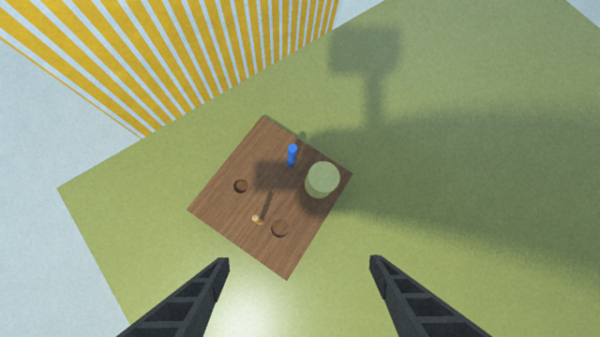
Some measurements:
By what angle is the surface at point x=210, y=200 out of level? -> 0 deg
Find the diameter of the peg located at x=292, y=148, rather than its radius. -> 1.0 cm
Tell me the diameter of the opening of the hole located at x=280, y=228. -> 2.1 cm
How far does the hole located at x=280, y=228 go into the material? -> 0.7 cm
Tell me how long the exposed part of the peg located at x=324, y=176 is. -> 4.0 cm
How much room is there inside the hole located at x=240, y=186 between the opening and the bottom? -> 1.0 cm
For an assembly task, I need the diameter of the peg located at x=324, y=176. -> 3.5 cm
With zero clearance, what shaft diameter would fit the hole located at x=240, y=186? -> 1.8 cm
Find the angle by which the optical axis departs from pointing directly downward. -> 17 deg
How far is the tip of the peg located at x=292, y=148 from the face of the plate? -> 5.6 cm
